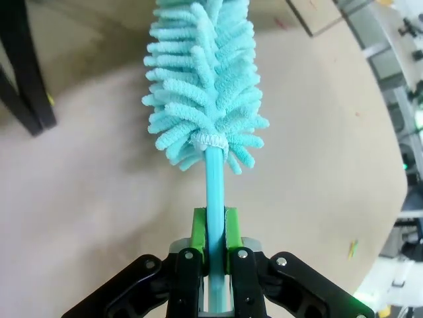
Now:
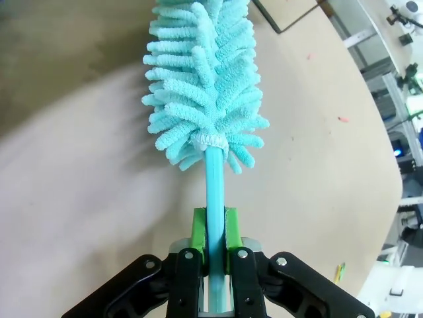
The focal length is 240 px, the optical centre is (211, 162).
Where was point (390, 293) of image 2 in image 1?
[393, 285]
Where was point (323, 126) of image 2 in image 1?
[344, 119]
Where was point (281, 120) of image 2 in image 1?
[312, 108]
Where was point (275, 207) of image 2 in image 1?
[306, 178]
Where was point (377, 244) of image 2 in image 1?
[383, 234]
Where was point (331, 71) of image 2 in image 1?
[351, 75]
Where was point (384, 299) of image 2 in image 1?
[386, 291]
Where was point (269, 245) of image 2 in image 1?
[300, 210]
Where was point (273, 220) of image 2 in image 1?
[303, 189]
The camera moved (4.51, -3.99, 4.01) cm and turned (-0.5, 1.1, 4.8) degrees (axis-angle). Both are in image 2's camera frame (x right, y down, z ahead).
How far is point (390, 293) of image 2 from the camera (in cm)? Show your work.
In image 1: (393, 285)
Lens distortion: too large to triangulate
Depth: about 35.6 cm
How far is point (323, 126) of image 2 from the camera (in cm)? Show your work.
In image 1: (344, 119)
Lens distortion: too large to triangulate
Depth: about 30.7 cm
